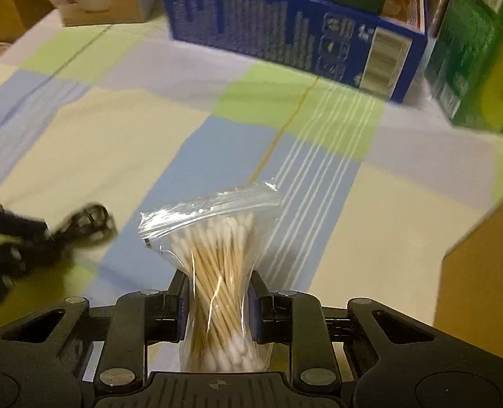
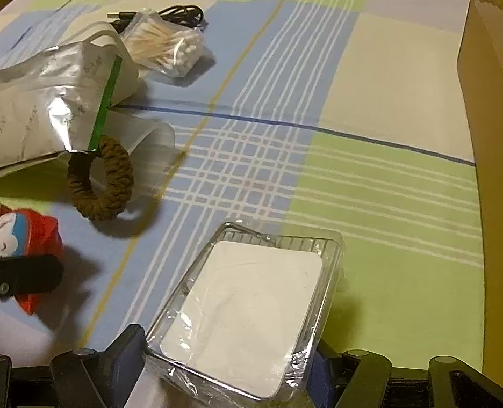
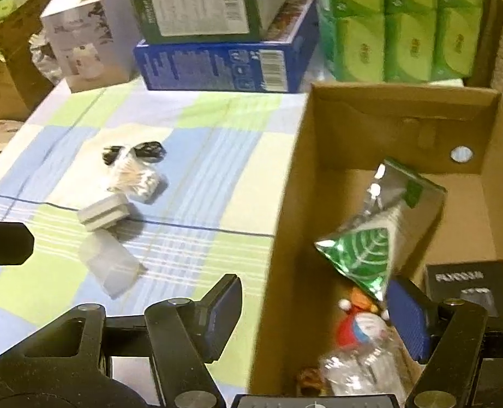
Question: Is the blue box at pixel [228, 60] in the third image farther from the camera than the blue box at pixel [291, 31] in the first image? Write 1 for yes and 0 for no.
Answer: 1

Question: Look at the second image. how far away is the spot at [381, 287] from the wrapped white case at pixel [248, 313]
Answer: 0.09 meters

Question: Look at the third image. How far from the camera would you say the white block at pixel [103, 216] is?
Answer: 0.48 meters

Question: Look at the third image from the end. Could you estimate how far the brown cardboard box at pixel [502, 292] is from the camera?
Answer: 0.14 meters

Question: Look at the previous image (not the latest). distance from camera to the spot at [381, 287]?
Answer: 0.19 meters

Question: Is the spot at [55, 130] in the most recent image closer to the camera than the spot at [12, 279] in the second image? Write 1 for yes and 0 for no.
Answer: 0

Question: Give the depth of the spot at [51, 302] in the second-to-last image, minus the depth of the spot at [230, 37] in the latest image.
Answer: -0.39 meters

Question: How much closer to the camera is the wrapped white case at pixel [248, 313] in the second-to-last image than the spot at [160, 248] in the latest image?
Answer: 0.35 meters

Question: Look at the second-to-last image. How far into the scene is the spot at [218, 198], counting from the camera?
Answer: 0.23 meters

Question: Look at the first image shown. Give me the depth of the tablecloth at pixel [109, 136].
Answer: 0.30 meters

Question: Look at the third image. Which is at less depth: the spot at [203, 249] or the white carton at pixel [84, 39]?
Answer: The spot at [203, 249]

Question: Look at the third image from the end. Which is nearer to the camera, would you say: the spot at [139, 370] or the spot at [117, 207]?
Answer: The spot at [139, 370]

